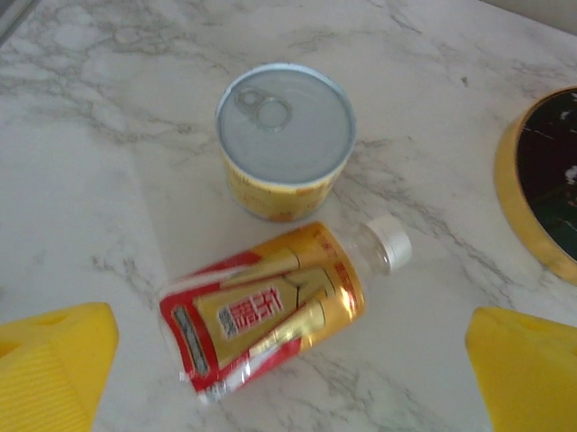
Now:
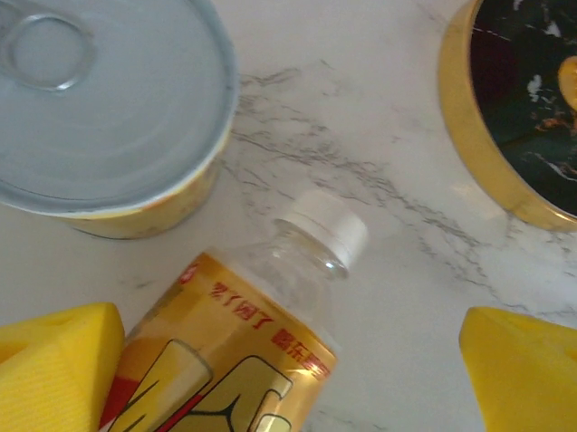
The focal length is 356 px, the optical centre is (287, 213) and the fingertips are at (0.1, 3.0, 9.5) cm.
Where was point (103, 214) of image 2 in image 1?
[281, 188]
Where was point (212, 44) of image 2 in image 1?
[345, 119]
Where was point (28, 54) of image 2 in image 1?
[264, 114]
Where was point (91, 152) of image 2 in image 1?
[280, 159]
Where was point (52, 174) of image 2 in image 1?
[263, 166]
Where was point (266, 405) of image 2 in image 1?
[318, 294]
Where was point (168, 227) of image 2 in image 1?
[294, 218]
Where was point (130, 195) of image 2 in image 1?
[294, 182]
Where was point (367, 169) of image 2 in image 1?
[429, 211]
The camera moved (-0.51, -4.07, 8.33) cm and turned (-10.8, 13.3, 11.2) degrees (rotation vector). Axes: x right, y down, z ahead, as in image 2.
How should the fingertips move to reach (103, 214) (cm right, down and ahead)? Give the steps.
Match in image 1: (281, 188)
Lens distortion: small
With the camera's turn undone = (281, 188) rotated by (10.8, -13.3, -11.2) degrees = (183, 127)
Shift in y = 127 - 214 = -87 px
Pixels from centre = 127 - 213 = -86 px
Depth = (focal length · move down - pixels from centre · move ahead) / shift = (356 · (-4.07) - (-86) · 8.33) / (-87) = (-1448.92 - (-716.38)) / (-87) = -732.54 / (-87) = 8.4 cm
Right of the camera = (x - centre x) · depth / focal length = (103 - 287) · 8.4 / 356 = -4.3 cm
Down from the camera = (y - centre y) · depth / focal length = (214 - 213) · 8.4 / 356 = 0.0 cm
Offset = (right, down, depth) - fingertips = (-4.3, 0.0, 8.4) - (0.1, 3.0, 9.5) = (-4.4, -3.0, -1.1) cm
Is that point where the fingertips would close? no
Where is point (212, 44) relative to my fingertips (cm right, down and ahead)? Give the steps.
Match in image 1: (345, 119)
Lens distortion: small
With the camera's turn undone = (345, 119) rotated by (10.8, -13.3, -11.2) degrees = (236, 41)
Shift in x = 236 - 212 = 24 px
Pixels from centre = 236 - 287 = -51 px
Depth = (focal length · move right - pixels from centre · move ahead) / shift = (356 · (-0.51) - (-51) · 8.33) / 24 = (-181.56 - (-424.83)) / 24 = 243.27 / 24 = 10.1 cm
Right of the camera = (x - centre x) · depth / focal length = (212 - 287) · 10.1 / 356 = -2.1 cm
Down from the camera = (y - centre y) · depth / focal length = (44 - 213) · 10.1 / 356 = -4.8 cm
Offset = (right, down, depth) - fingertips = (-2.1, -4.8, 10.1) - (0.1, 3.0, 9.5) = (-2.2, -7.8, 0.6) cm
Is that point where the fingertips would close? no
